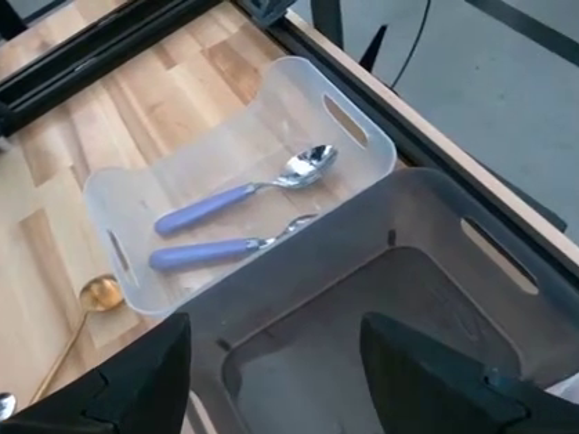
A gripper heading camera-left to come level with the long handle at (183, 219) halts here. Which error is this, stopped short or overshot? Answer in JSON.
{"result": "stopped short"}

Which direction, right or left, do you sweep the long handle to get it closer to the gripper, as the camera sees it? Answer in JSON.
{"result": "right"}

Does the right side of the frame lie nearer to the dark grey plastic bin at (386, 257) than the left side does? Answer in JSON.
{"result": "yes"}

